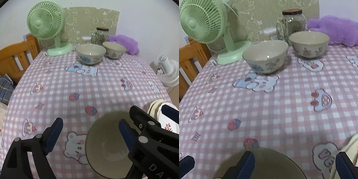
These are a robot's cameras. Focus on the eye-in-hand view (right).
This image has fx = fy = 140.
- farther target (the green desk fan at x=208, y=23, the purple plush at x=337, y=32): The purple plush.
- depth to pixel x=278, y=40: 15.2 in.
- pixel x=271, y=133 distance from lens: 9.7 in.
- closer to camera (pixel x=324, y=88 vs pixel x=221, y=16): Pixel x=324, y=88.
